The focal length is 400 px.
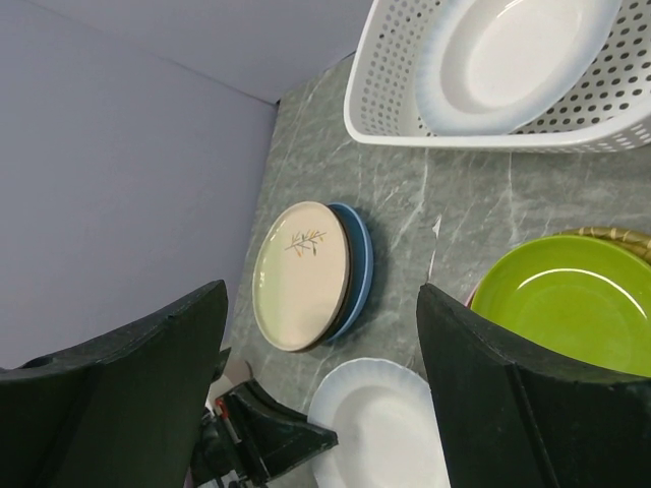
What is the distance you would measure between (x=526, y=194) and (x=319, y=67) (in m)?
0.512

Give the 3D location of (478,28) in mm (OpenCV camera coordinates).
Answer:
(162, -238, 442)

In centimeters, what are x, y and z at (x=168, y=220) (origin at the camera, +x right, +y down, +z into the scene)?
(-33.0, -4.4, 79.5)

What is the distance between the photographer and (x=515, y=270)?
0.322 m

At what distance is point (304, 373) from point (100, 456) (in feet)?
1.774

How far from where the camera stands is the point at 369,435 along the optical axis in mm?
419

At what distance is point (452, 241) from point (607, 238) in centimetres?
16.4

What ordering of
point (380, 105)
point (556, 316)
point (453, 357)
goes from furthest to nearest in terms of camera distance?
point (380, 105)
point (556, 316)
point (453, 357)

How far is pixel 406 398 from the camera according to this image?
38.5 centimetres

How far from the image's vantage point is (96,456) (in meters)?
0.071

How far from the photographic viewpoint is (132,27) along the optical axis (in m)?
0.700

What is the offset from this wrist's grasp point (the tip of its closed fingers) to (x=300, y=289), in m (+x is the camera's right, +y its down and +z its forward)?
(-0.040, 0.047, 0.409)

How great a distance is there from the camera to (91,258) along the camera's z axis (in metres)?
0.721

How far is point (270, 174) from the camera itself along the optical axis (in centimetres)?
83.7

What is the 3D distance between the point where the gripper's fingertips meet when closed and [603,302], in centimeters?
22.7

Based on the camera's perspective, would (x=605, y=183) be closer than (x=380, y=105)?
Yes

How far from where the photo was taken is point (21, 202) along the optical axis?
0.663 meters

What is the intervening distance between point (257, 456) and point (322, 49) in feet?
2.035

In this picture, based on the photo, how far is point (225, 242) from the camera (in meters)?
0.861

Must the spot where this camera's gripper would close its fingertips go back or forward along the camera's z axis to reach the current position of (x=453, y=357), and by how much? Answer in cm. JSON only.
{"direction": "back", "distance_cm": 4.8}

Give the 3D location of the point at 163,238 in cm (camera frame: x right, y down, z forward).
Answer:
(-33.8, -0.7, 79.1)

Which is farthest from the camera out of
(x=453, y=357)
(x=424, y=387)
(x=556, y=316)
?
(x=424, y=387)

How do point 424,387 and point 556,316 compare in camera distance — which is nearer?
point 556,316

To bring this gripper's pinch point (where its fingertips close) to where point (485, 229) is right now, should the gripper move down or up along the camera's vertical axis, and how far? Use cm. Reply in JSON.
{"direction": "up", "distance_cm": 3.1}

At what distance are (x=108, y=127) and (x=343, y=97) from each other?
1.443 ft

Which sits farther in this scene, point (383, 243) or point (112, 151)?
point (112, 151)

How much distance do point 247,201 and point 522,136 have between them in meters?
0.684
